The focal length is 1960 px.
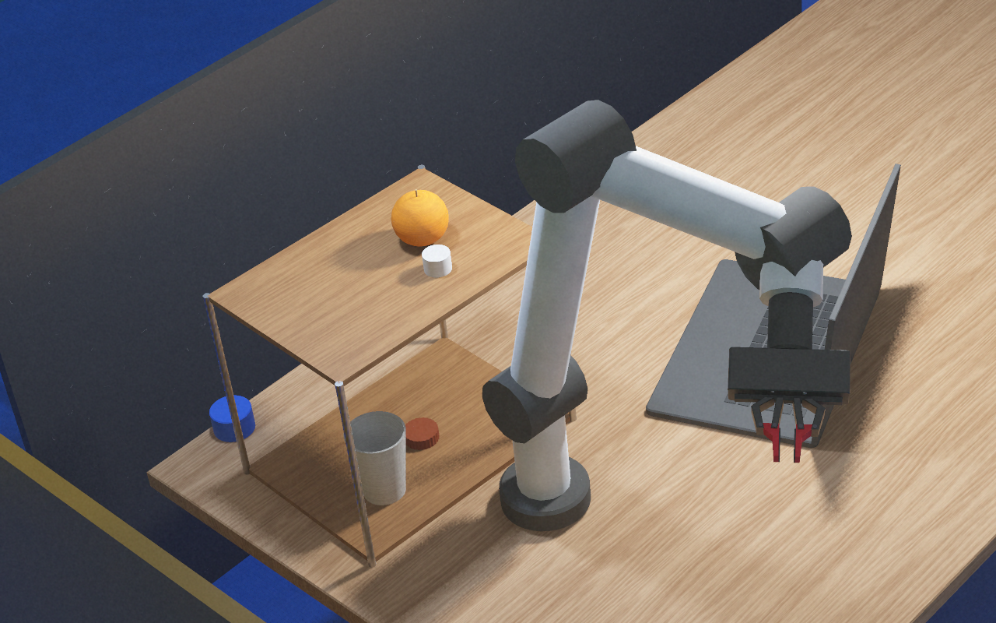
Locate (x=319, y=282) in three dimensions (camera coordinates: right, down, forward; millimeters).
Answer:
(-225, -37, 2461)

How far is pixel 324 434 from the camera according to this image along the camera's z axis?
8.799ft

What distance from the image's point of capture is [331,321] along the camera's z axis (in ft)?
7.87

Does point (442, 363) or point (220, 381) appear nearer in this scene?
point (442, 363)

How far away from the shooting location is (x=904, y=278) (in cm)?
284.9

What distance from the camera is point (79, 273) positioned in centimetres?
285.2

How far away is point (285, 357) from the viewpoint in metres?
3.26

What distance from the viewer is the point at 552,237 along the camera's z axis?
2.17m

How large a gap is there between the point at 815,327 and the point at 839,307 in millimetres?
308

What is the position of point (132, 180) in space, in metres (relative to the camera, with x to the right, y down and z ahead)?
(-0.533, -0.191, 2.858)

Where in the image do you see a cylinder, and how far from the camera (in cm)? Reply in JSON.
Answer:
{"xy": [225, 420], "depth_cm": 268.1}

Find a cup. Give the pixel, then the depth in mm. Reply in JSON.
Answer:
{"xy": [380, 455], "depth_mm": 2495}

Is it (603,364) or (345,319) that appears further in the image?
(603,364)

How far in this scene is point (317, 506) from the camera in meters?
2.57

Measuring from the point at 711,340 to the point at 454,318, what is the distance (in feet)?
1.26

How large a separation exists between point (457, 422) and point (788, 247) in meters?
0.70

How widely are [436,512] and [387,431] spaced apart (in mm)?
124

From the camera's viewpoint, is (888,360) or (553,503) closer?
(553,503)

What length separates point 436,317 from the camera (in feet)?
7.83
